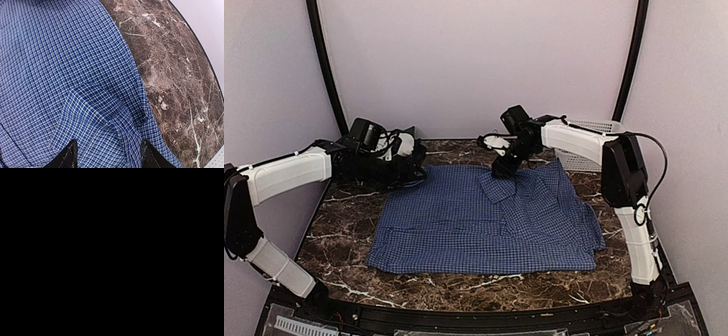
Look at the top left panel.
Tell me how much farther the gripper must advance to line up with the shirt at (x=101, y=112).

4.6 cm

